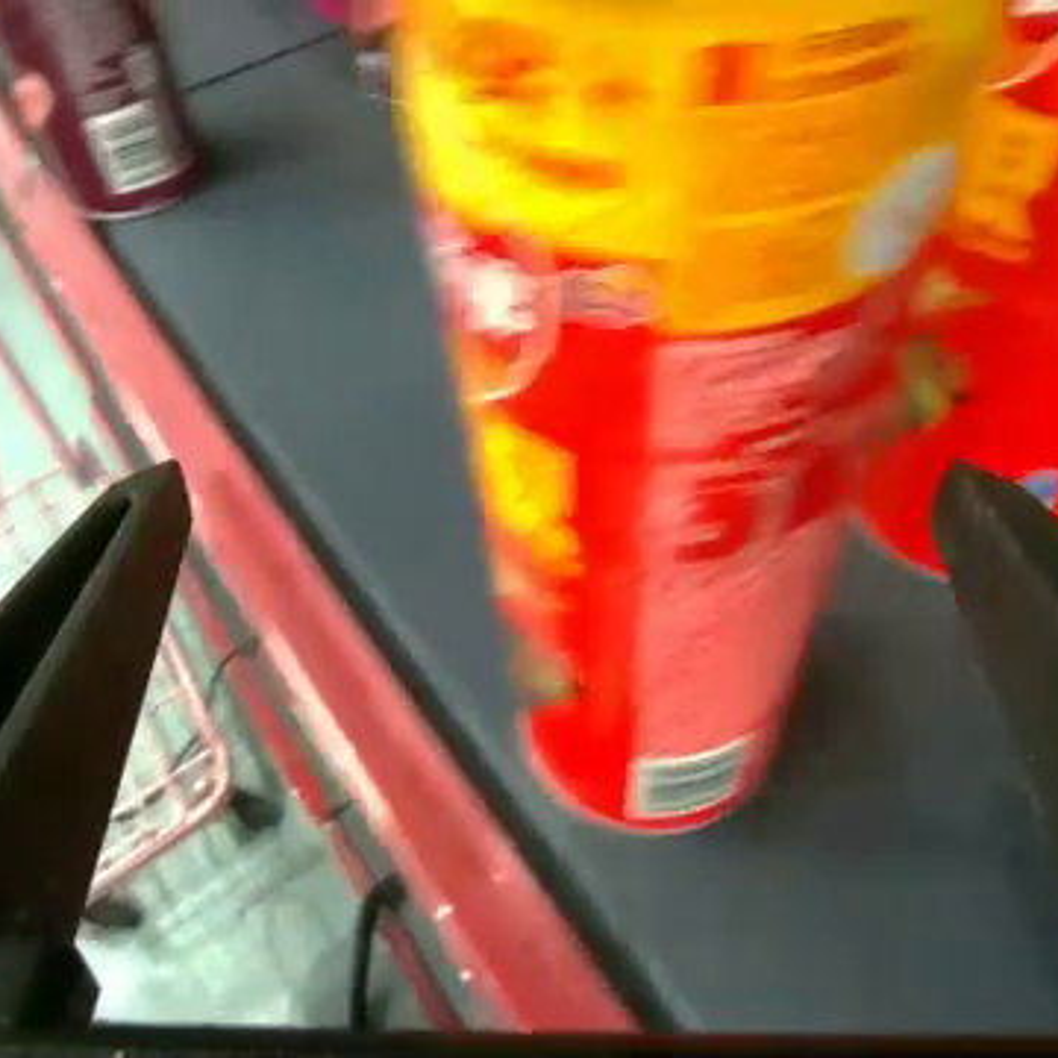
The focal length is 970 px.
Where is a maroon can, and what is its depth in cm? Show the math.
Pixel: (110, 174)
Edges: (40, 121), (166, 65)
Size in pixels = √((166 - 40)² + (121 - 65)²) = 138 px
Physical size ≈ 5.6 cm
Depth = focal length · physical size / size in pixels = 970 · 5.6 / 138 = 39.4 cm
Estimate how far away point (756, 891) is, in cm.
22.5
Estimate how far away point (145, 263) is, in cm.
40.1
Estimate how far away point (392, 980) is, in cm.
107.1
